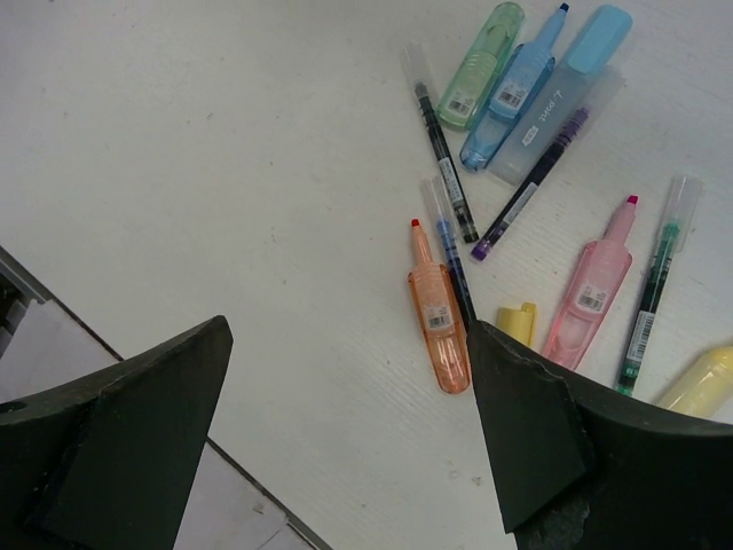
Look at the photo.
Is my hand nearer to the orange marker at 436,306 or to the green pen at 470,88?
the orange marker

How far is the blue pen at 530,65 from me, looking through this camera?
27.9 centimetres

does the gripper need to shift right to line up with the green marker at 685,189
yes

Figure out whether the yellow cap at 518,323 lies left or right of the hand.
right

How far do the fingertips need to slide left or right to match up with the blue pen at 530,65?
right: 10.8 centimetres

